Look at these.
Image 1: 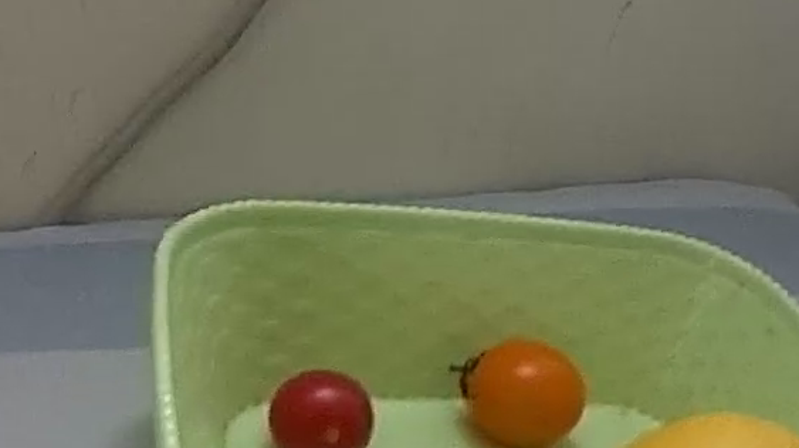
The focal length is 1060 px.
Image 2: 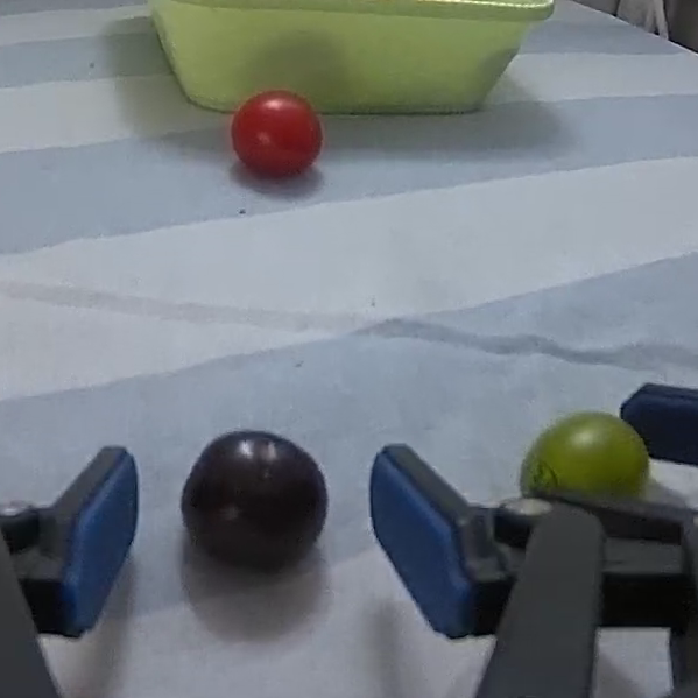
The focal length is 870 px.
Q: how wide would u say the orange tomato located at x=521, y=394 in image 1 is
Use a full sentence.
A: The orange tomato located at x=521, y=394 in image 1 is roughly 32 millimetres across.
